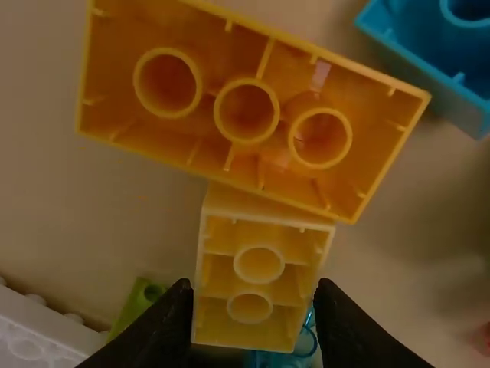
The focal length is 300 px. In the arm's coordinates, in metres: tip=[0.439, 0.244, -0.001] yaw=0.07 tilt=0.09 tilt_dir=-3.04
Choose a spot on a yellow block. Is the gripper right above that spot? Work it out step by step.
Yellow block: at (257, 284)
Spot straight below the gripper: (253, 295)
Error right in the picture ≈ 0.002 m
Error up in the picture ≈ 0.012 m
Picture right, in the arm's axes = (cos(yaw), sin(yaw)) = (cos(0.07), sin(0.07)) = (0.998, 0.070)
Picture up, in the arm's axes = (-sin(yaw), cos(yaw)) = (-0.070, 0.998)
Move = error right × picture right + error up × picture up = 0.002 × (0.998, 0.070) + 0.012 × (-0.070, 0.998) = (0.001, 0.012) m
Target = tip + move = (0.439, 0.244) + (0.001, 0.012) = (0.440, 0.256) m
Distance to move = √(0.001² + 0.012²) = 0.012 m
Lined up (within 0.02 m)? 0.012 < 0.02, so yes
